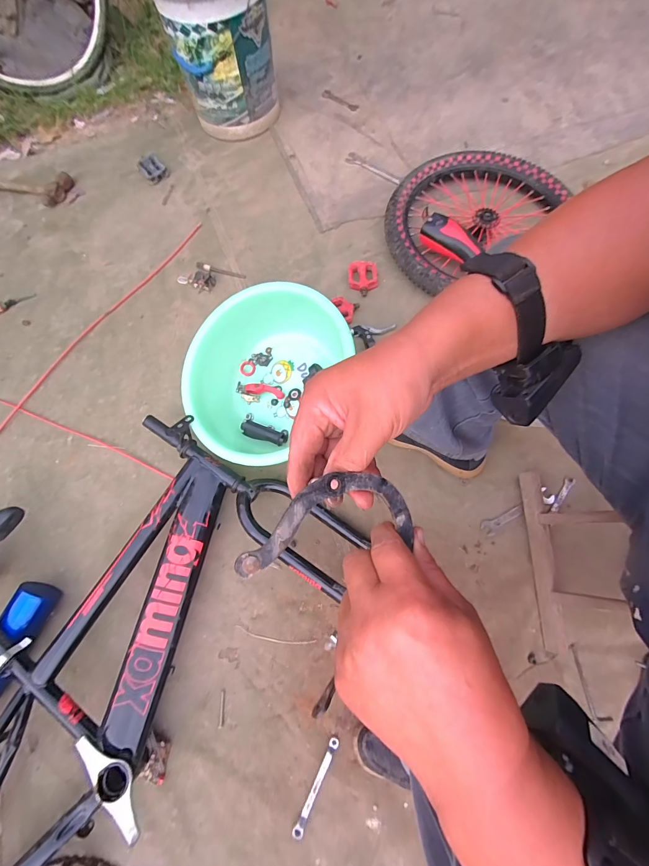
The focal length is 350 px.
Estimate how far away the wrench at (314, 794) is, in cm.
57.5
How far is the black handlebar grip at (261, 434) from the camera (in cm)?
76.4
